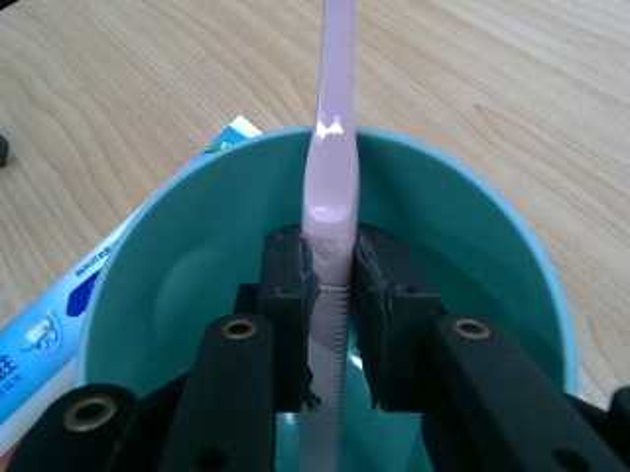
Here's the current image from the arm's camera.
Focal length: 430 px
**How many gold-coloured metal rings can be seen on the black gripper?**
There are three gold-coloured metal rings.

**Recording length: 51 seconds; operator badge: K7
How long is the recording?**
The recording is 51 seconds long.

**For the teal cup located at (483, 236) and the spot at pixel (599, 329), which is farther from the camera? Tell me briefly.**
The spot at pixel (599, 329), I'd say.

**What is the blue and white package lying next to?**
It is lying next to the teal cup.

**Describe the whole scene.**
A black gripper is holding a pale pinkish-purple handle, which looks like a toothbrush, upright in front of the camera. A round teal container and a blue and white package are also in view. The surface has a light wood grain.

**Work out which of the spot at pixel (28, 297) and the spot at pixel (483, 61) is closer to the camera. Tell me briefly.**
The spot at pixel (28, 297) is closer to the camera.

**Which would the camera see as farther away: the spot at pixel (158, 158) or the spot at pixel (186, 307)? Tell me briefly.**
The spot at pixel (158, 158) is the more distant one.

